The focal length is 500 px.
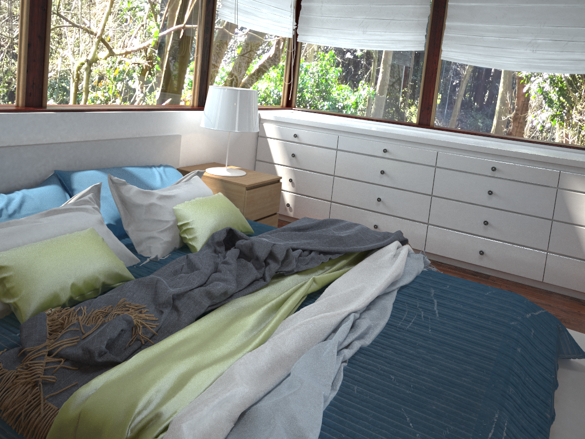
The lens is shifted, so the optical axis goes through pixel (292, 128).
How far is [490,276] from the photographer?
343 centimetres

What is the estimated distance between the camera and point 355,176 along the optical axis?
388 cm

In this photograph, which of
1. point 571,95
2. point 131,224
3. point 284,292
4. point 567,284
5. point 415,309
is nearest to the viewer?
point 284,292

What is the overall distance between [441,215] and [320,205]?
964 millimetres

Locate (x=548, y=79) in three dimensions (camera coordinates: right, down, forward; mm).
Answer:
(1967, -383, 3836)

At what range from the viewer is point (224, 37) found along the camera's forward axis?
3.96 meters

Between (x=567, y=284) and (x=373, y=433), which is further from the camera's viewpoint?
(x=567, y=284)

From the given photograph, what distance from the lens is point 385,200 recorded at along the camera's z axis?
376 cm

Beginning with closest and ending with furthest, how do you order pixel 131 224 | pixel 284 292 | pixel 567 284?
pixel 284 292
pixel 131 224
pixel 567 284

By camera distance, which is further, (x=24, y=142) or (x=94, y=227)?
(x=24, y=142)

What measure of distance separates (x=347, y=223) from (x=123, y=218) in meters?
1.18

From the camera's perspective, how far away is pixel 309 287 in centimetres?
206

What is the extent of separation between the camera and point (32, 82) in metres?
2.61

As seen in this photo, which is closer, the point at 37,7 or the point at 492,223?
the point at 37,7

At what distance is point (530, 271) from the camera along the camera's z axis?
10.8 feet

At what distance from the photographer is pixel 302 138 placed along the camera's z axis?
13.4 feet

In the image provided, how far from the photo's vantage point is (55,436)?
1205 mm

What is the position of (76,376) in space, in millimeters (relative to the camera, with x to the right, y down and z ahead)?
(-614, 704, 1416)

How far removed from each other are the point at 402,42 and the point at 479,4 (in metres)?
0.68

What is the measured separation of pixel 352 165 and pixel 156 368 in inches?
106

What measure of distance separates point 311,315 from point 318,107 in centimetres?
310

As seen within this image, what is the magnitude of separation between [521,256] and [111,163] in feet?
8.83

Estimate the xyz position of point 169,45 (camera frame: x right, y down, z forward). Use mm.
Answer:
(-849, -579, 3454)
